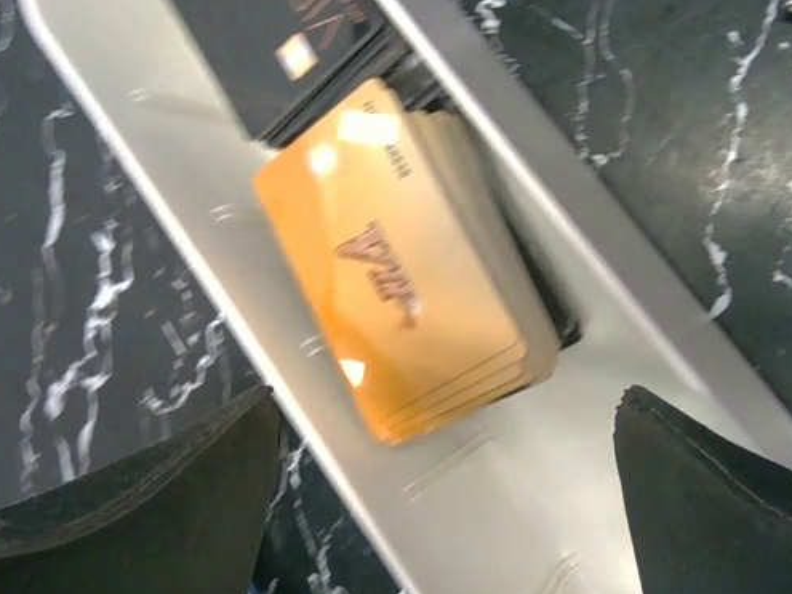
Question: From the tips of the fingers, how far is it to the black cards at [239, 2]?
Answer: 0.135 m

